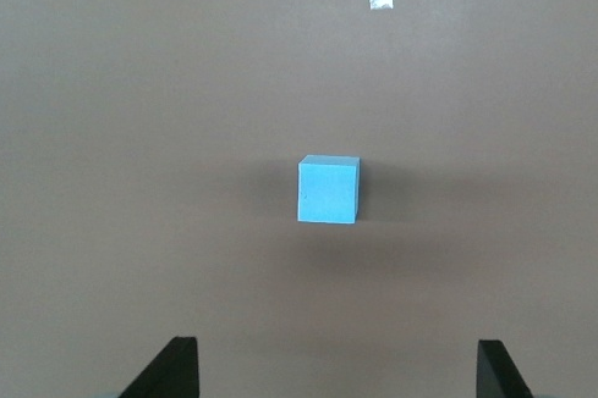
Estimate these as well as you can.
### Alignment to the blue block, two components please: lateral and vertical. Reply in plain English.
1.2 inches left and 0.9 inches up in the end effector's frame.

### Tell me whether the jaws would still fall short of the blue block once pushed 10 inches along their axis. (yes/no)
yes

